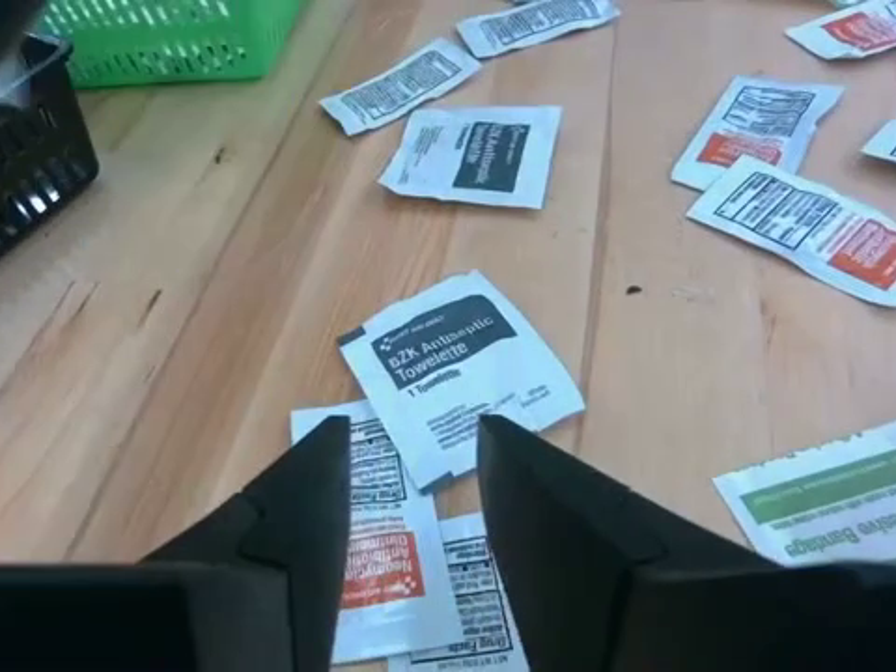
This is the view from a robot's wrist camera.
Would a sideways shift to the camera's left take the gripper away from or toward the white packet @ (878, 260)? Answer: away from
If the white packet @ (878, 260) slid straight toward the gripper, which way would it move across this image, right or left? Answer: left
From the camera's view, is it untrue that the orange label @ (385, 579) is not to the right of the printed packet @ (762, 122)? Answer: no
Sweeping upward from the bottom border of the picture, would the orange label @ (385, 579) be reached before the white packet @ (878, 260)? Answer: yes
